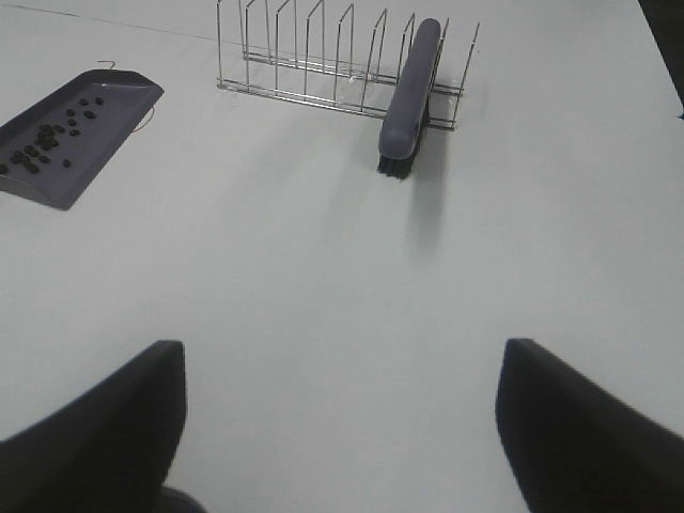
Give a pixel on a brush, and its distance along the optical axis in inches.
<412, 90>, 18.7 inches
